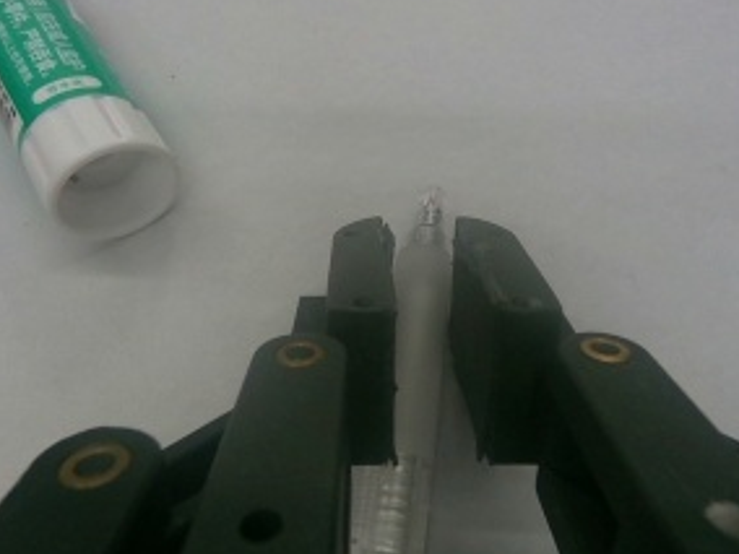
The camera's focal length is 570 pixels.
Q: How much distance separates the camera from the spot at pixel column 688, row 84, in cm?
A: 14 centimetres or so.
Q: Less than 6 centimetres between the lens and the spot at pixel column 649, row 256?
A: no
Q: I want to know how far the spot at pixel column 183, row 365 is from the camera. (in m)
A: It's 0.11 metres away.
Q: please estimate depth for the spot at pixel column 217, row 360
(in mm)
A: Depth: 108 millimetres.
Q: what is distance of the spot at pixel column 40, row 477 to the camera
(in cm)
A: Somewhere near 6 centimetres.
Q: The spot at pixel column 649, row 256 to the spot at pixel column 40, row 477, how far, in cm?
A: Best guess: 11 centimetres.
